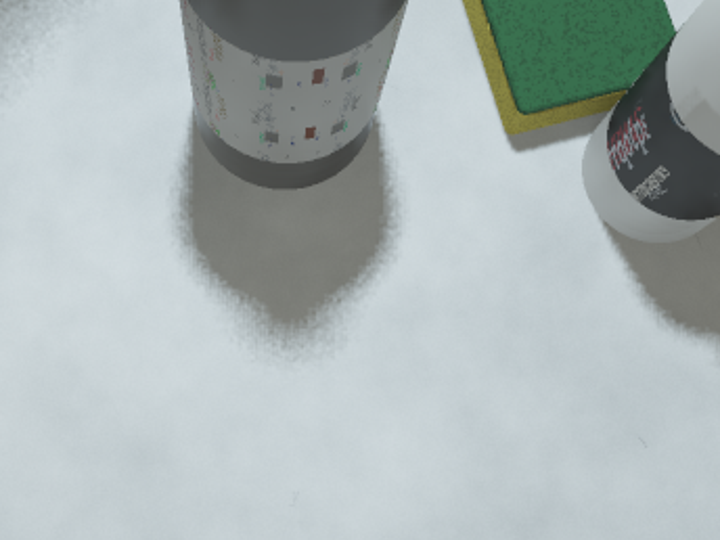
what is distance of point column 572, row 109 to the camera
In m, please.
0.535 m
How far does point column 78, row 446 lie from the point of view of this shot? In m, please.
0.511 m
Camera-to-point column 605, row 55 range? In m, please.
0.525 m
Need to know the nearer one: point column 549, row 21 or point column 379, row 34.
point column 379, row 34
Compute the depth of point column 622, row 139 in camera coordinates. In m, please.
0.490 m
How far does point column 1, row 392 lie from the point of view of this shot? In m, please.
0.512 m
How far apart are point column 622, row 139 and point column 1, row 392 in real space, point to point? In m, please.
0.259 m
How far from point column 605, row 55 is point column 549, row 21? In m, please.
0.026 m
